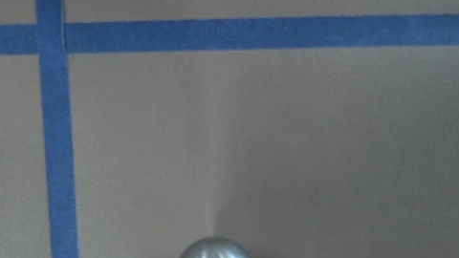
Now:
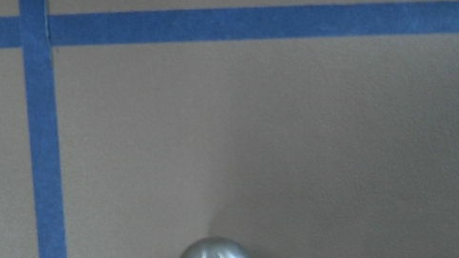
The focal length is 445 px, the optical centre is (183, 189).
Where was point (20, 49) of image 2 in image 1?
[36, 56]
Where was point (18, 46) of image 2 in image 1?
[35, 53]
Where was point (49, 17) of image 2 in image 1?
[65, 25]
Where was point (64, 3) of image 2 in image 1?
[80, 12]
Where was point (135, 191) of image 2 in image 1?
[146, 195]
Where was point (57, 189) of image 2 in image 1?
[71, 192]
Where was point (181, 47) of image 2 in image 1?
[193, 56]
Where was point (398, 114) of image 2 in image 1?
[403, 123]
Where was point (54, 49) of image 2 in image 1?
[69, 56]
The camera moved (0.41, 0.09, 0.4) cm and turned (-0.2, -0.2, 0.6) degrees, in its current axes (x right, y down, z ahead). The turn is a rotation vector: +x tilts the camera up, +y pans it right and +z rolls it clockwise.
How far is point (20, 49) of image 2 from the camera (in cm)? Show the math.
Same point in image 1: (36, 56)
Lens distortion: small
Without the rotation = (36, 56) rotated by (0.2, 0.2, -0.6) degrees = (36, 56)
Disparity in x = 36 - 20 = 16 px
Pixels from centre = 36 - 183 = -147 px
Depth = (focal length · move right - pixels from centre · move ahead) / disparity = (445 · 0.41 - (-147) · 0.4) / 16 = (182.45 - (-58.8)) / 16 = 241.25 / 16 = 15.1 cm
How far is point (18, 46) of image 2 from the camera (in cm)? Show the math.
Same point in image 1: (35, 53)
Lens distortion: small
Without the rotation = (35, 53) rotated by (0.2, 0.2, -0.6) degrees = (35, 53)
Disparity in x = 35 - 18 = 17 px
Pixels from centre = 35 - 183 = -148 px
Depth = (focal length · move right - pixels from centre · move ahead) / disparity = (445 · 0.41 - (-148) · 0.4) / 17 = (182.45 - (-59.2)) / 17 = 241.65 / 17 = 14.2 cm
